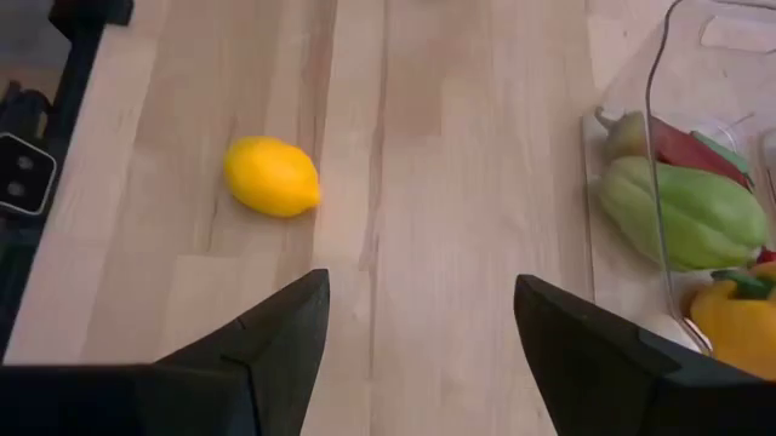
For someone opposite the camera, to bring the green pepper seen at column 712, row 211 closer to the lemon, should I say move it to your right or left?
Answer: right
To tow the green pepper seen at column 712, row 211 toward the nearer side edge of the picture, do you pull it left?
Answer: no
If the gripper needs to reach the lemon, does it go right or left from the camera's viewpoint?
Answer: left
